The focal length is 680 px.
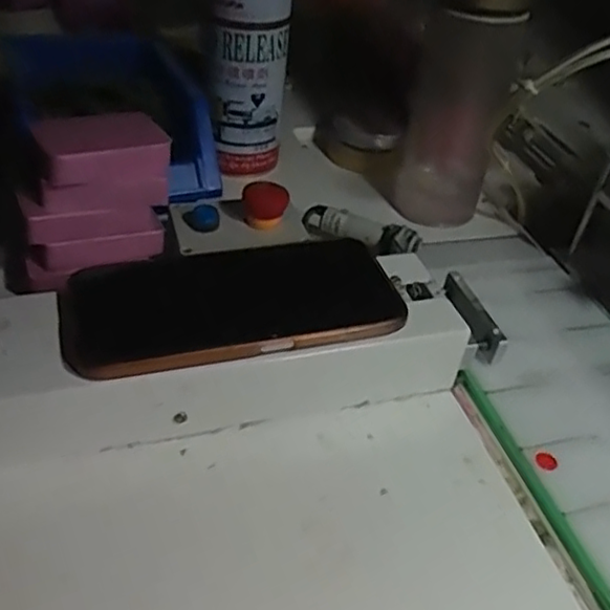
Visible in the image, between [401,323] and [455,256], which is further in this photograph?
[455,256]

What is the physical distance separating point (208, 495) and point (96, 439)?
0.059 metres

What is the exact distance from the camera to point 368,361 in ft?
1.146

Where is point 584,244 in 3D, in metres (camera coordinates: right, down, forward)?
(0.198, -0.043, 0.486)

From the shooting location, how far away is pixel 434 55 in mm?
460

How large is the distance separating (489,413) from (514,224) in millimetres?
221

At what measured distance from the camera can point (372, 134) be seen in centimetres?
59.9

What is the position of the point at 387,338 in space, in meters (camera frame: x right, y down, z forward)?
(0.041, 0.017, 0.345)

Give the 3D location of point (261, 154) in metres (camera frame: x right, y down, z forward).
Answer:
(-0.034, -0.119, 0.537)

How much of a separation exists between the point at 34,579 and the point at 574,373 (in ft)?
0.979

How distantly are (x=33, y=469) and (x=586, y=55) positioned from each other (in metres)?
0.352

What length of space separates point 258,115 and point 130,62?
0.220 meters

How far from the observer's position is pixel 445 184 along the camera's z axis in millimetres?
528

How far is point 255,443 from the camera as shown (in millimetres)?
343

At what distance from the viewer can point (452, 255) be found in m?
0.480

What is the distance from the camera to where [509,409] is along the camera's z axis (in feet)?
1.210

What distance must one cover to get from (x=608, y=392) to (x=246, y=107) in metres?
0.313

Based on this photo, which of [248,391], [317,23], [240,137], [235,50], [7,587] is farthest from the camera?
[317,23]

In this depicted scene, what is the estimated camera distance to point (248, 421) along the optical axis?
0.350 meters

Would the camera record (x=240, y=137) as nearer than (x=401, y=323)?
No

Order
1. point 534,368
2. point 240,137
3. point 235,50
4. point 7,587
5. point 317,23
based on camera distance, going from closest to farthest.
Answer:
point 7,587 < point 534,368 < point 235,50 < point 240,137 < point 317,23

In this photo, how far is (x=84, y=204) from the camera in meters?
0.385

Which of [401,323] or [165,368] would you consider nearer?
[165,368]
